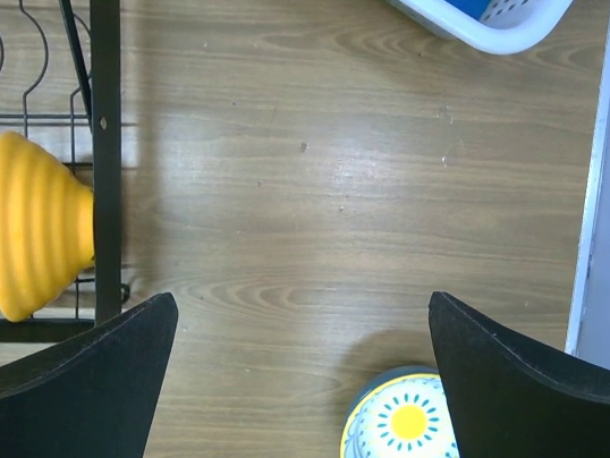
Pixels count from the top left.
For this image, determine the depth of the surface at column 392, row 429. Roughly is fine.
37 centimetres.
Are the camera and the surface at column 454, row 158 separated by more than 20 centimetres? Yes or no?
Yes.
Please report the distance between the lens and the surface at column 433, row 45. Roughly is fine.
37 centimetres.
Range to the surface at column 115, row 60? Roughly is fine.
33 centimetres.
What distance is the surface at column 466, row 255 from the camera at? Roughly is fine.
38 centimetres.
